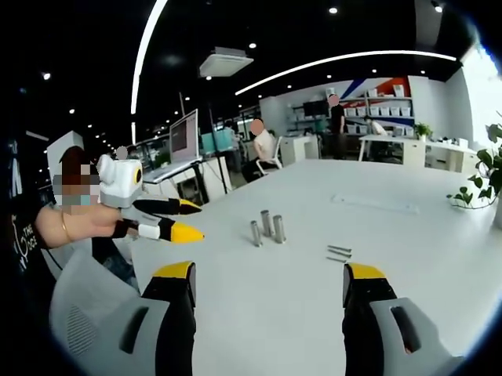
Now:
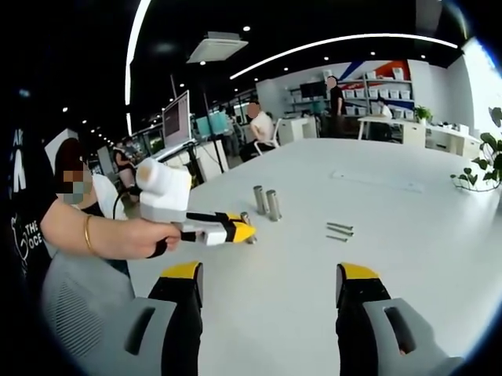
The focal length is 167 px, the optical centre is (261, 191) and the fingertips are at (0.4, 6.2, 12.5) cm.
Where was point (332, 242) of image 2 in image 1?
[332, 263]
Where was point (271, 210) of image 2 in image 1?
[276, 233]
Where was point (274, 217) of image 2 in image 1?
[279, 239]
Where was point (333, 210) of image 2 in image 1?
[334, 233]
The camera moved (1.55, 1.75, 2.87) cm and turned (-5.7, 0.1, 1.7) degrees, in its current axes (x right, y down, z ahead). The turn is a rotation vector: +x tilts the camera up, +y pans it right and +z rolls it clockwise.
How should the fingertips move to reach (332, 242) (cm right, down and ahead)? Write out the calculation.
In image 1: (332, 263)
Lens distortion: too large to triangulate
Depth ≈ 25.3 cm
Right of the camera ≈ 11.9 cm
Down from the camera ≈ 8.6 cm
From the fingertips = (right, down, depth) − fingertips = (11.9, 8.6, 25.3) − (0.4, 6.2, 12.5) = (11.5, 2.4, 12.8) cm
If I closed now, would that point be between the fingertips? no
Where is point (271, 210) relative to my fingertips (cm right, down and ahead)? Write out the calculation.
In image 1: (276, 233)
Lens distortion: small
Without the rotation = (276, 233) rotated by (5.7, -0.1, -1.7) degrees = (276, 215)
Parallax in x = 276 − 271 = 5 px, too small to triangulate
Depth ≈ 33.5 cm
Right of the camera = (x − centre x) × depth / focal length = (271 − 261) × 33.5 / 167 = 2.0 cm
Down from the camera = (y − centre y) × depth / focal length = (210 − 191) × 33.5 / 167 = 3.8 cm
From the fingertips = (right, down, depth) − fingertips = (2.0, 3.8, 33.5) − (0.4, 6.2, 12.5) = (1.6, -2.4, 21.0) cm
If I closed now, would that point be between the fingertips? no
